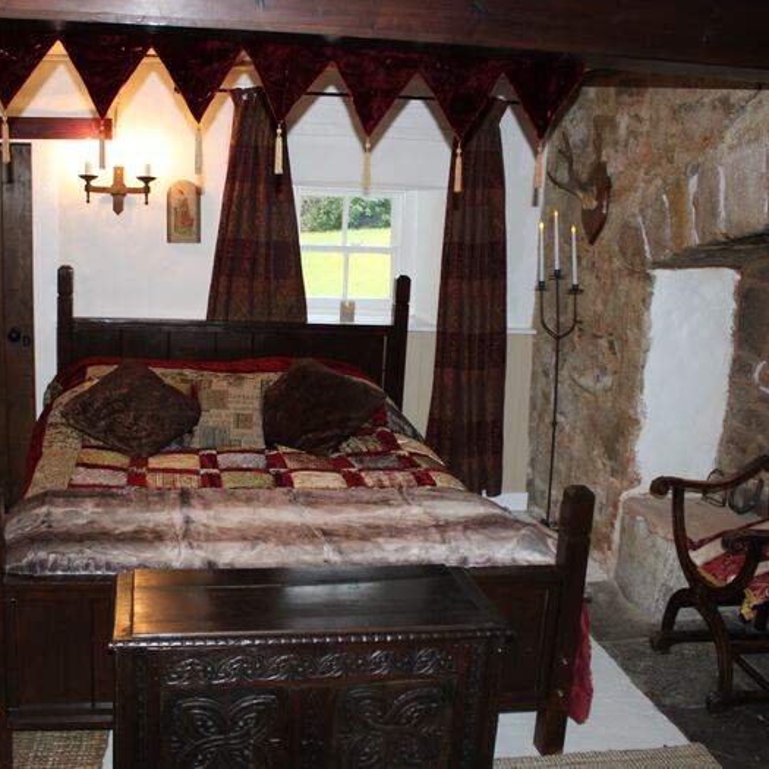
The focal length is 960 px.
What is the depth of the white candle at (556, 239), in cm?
452.7
